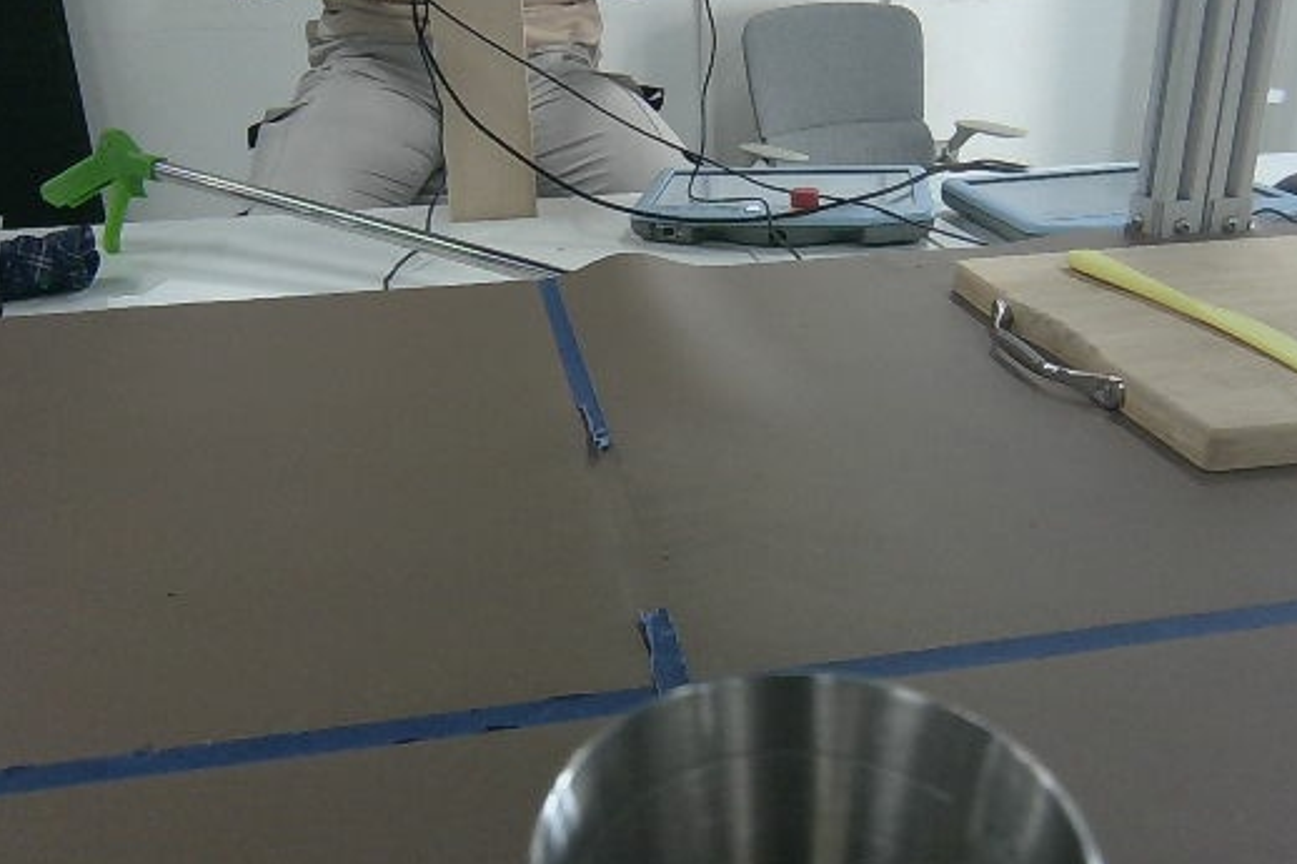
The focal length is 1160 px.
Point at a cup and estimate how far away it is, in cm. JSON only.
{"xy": [764, 840], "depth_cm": 19.4}
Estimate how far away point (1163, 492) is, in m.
0.41
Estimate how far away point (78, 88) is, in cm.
221.5
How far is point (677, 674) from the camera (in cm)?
31.8
